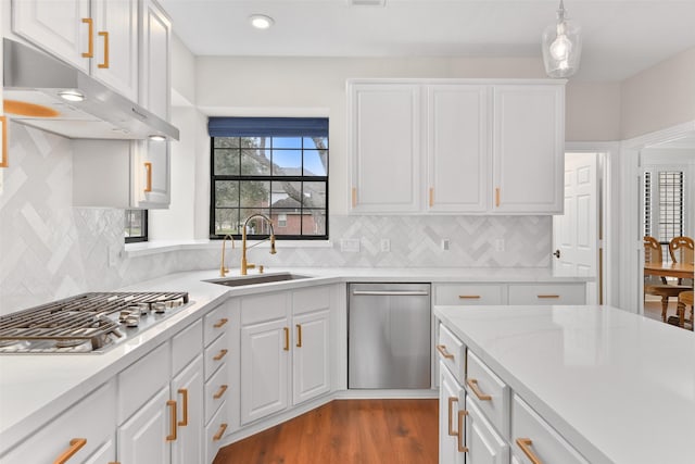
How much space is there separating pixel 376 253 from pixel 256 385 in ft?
5.06

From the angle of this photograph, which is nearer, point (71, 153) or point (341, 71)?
point (71, 153)

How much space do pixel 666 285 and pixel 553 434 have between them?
710cm

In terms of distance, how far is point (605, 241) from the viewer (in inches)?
159

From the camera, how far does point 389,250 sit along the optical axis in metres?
3.65

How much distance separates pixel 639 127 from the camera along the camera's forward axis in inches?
148

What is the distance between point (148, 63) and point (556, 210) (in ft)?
9.73

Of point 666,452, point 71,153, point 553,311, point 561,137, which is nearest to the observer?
point 666,452

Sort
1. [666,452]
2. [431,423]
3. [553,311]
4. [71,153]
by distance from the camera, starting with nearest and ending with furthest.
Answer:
1. [666,452]
2. [553,311]
3. [71,153]
4. [431,423]

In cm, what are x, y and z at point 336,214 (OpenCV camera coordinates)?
(-10, -15, 362)

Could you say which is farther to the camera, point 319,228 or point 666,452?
point 319,228

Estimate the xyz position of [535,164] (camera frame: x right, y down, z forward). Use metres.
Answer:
(1.47, -0.52, 3.30)

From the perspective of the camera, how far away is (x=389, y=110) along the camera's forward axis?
10.7 feet

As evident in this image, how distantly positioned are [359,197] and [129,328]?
207 cm

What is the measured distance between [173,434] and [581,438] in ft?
4.77

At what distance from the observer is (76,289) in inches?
82.6

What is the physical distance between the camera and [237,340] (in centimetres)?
246

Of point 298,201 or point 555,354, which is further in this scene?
point 298,201

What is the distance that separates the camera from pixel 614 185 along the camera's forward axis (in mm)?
3977

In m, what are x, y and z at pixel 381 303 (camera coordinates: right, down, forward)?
(0.25, 0.52, 3.05)

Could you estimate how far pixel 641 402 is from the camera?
2.80 ft

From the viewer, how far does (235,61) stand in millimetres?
3568

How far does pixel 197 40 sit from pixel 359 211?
5.97 ft
